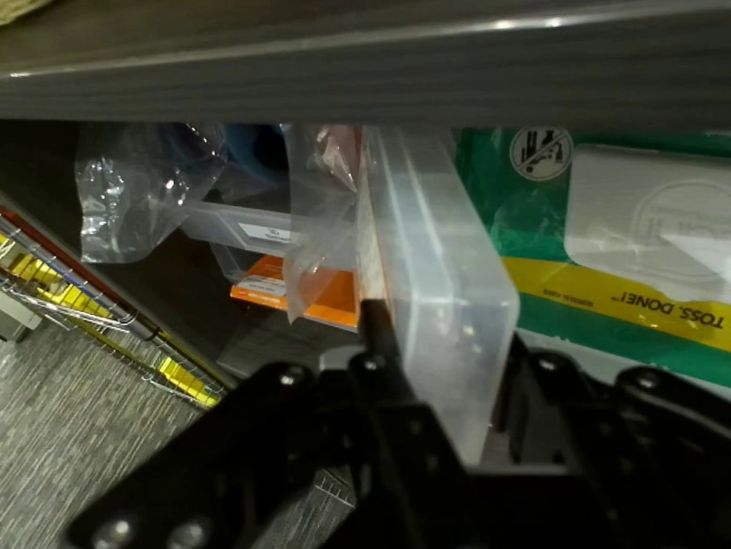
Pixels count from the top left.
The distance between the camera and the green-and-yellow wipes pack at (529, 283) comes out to 32.0 centimeters.
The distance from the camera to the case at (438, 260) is 13.9 centimeters.
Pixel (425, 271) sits 13.5 centimeters from the camera.
